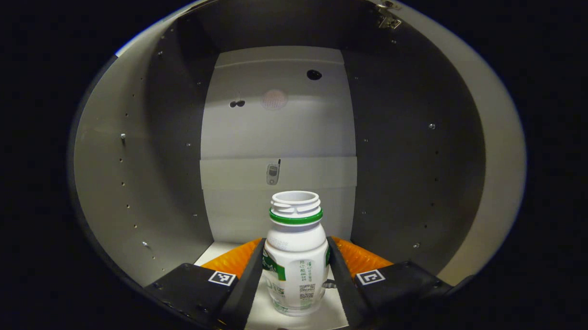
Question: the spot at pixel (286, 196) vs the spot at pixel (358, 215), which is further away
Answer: spot at pixel (358, 215)

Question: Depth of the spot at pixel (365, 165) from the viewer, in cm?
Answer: 28.5

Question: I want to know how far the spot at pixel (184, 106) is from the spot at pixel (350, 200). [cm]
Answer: 43.0

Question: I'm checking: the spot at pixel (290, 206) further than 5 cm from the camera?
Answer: Yes

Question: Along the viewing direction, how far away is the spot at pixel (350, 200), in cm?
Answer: 33.5

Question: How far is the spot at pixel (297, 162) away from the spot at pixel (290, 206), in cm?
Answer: 23.0

